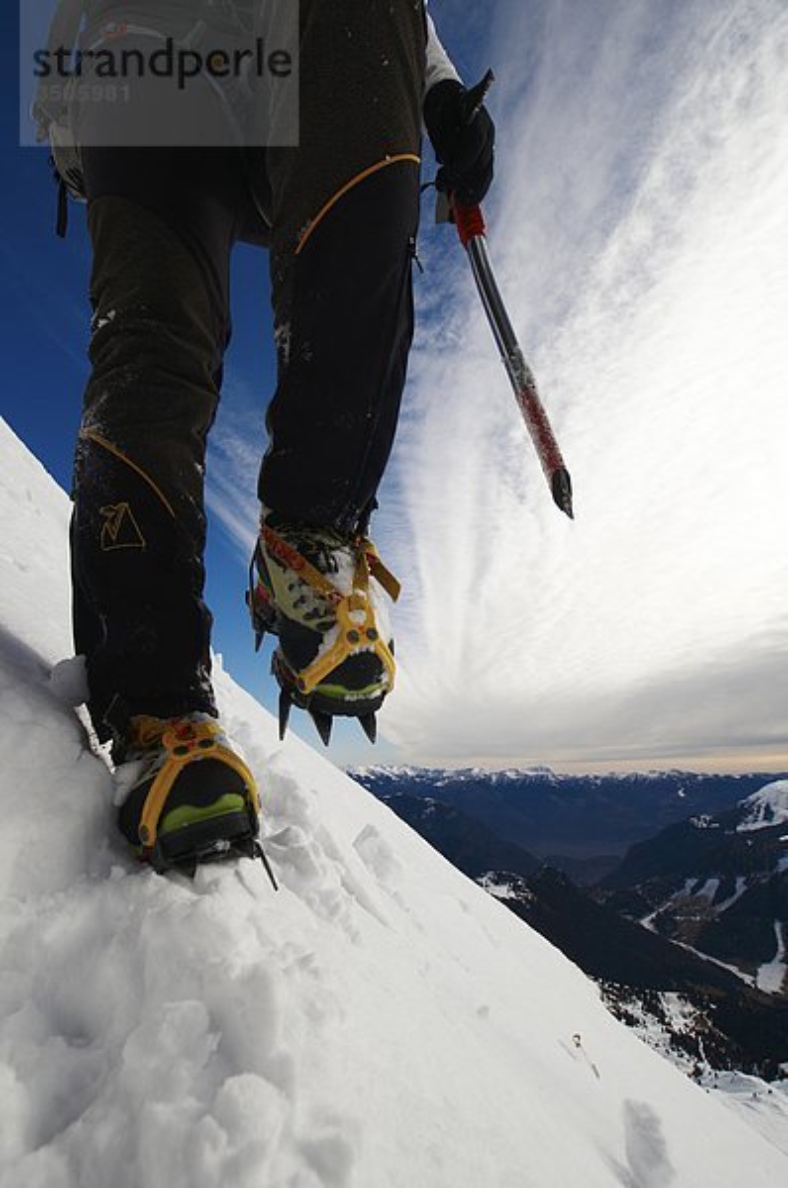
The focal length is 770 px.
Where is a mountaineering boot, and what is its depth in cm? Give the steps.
Location: (323, 620)
Endpoints: (297, 525), (371, 739)
Size in the image = sqrt((371 - 297)^2 + (739 - 525)^2) = 226 px
True size ≈ 21.6 cm
Depth = focal length * true size / size in the image = 770 * 21.6 / 226 = 73.6 cm
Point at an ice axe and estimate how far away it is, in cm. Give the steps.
Location: (503, 327)
Endpoints: (468, 94), (571, 517)
Size in the image = sqrt((571 - 468)^2 + (517 - 94)^2) = 435 px
True size ≈ 58.5 cm
Depth = focal length * true size / size in the image = 770 * 58.5 / 435 = 103.6 cm
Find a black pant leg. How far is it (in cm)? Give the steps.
Location: (151, 426)
Endpoints: (119, 727), (163, 149)
Size in the image = sqrt((163 - 119)^2 + (727 - 149)^2) = 580 px
True size ≈ 61.6 cm
Depth = focal length * true size / size in the image = 770 * 61.6 / 580 = 81.8 cm
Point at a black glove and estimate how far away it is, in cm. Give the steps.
Location: (460, 141)
Endpoints: (444, 80), (476, 204)
Size in the image = sqrt((476 - 444)^2 + (204 - 80)^2) = 128 px
True size ≈ 15.9 cm
Depth = focal length * true size / size in the image = 770 * 15.9 / 128 = 95.6 cm
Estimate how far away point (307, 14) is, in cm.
69.8
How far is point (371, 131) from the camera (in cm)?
70.0
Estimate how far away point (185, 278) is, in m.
0.843
